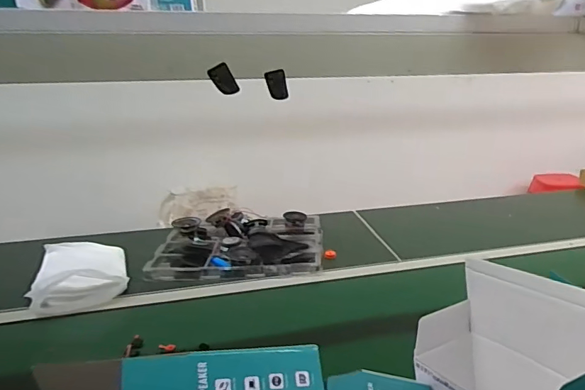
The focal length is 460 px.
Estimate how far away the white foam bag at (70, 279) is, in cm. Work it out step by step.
Edges: (34, 279), (129, 279)
True span ≈ 21.5 cm
Span in the image = 129 - 34 = 95 px
Distance = focal length * true span / span in the image = 460 * 21.5 / 95 = 104.1 cm
